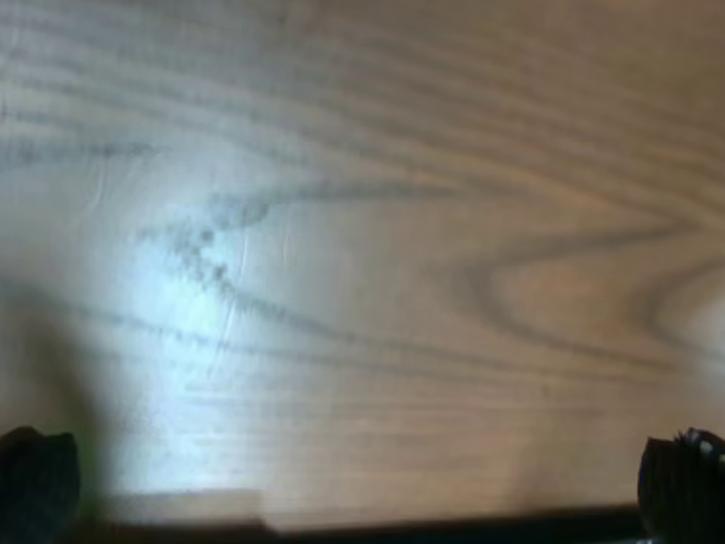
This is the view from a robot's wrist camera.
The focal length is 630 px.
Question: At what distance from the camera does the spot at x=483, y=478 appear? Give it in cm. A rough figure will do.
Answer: 34 centimetres.

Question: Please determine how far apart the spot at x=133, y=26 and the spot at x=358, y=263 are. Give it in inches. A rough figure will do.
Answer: 4 inches.

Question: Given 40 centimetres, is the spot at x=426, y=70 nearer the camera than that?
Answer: Yes.

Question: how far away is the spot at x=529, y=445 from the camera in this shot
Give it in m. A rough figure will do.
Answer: 0.33 metres.

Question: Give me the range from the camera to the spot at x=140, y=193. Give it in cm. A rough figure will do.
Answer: 19 centimetres.

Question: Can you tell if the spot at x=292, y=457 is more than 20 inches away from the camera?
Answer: No.

